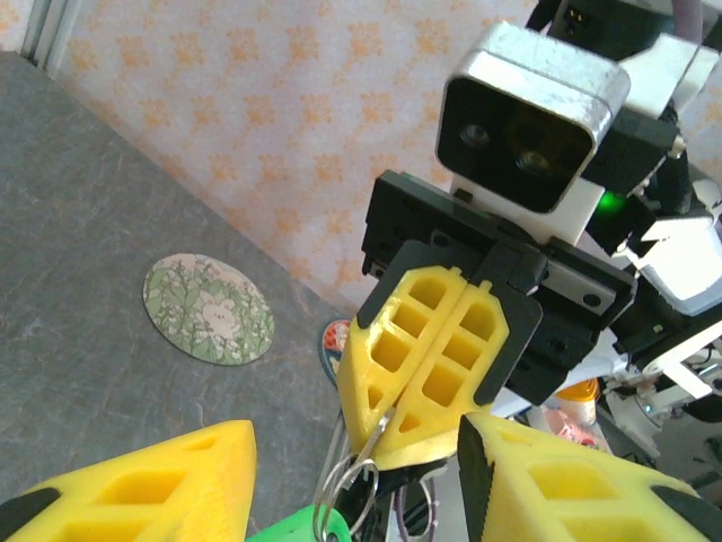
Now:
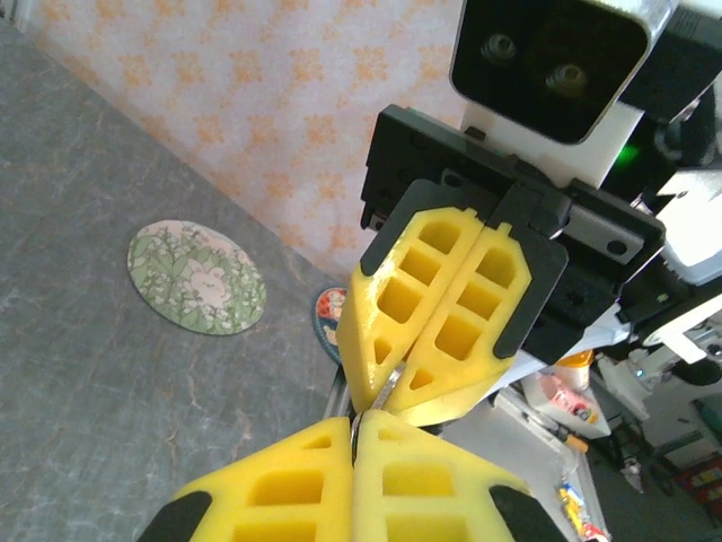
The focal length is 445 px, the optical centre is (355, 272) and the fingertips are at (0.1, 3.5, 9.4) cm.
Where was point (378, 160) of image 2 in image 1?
[376, 218]
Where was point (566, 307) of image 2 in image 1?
[550, 352]
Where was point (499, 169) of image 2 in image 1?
[482, 230]
